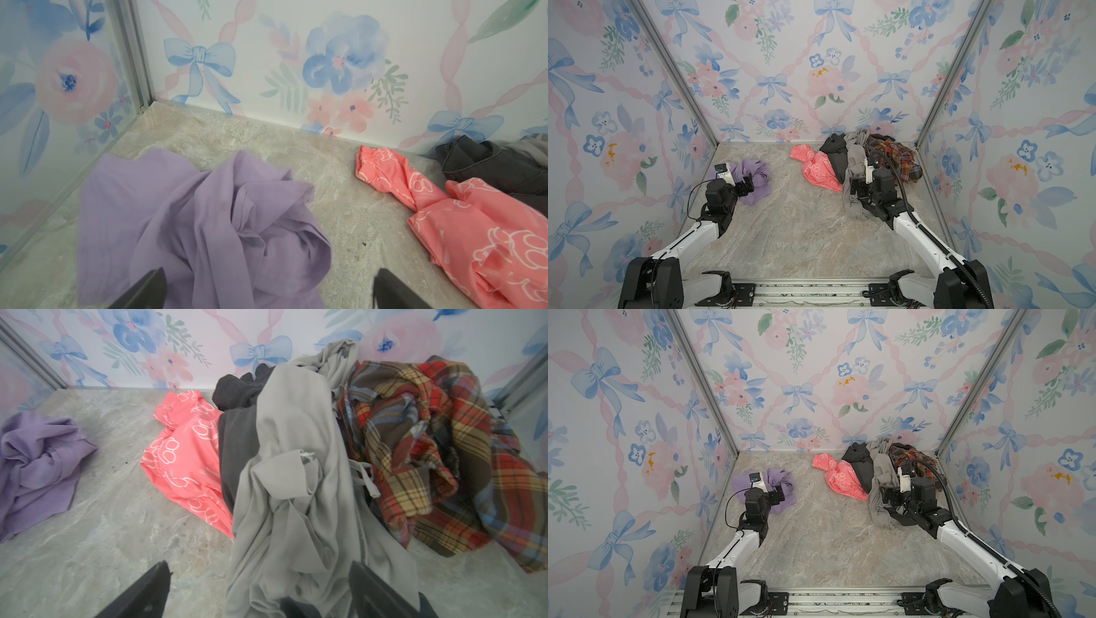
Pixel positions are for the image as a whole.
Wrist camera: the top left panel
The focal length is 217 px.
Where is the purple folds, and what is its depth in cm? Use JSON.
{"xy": [206, 225], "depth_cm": 21.6}
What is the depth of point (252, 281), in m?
0.215
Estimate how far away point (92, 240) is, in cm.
25.6
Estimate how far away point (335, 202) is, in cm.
35.3
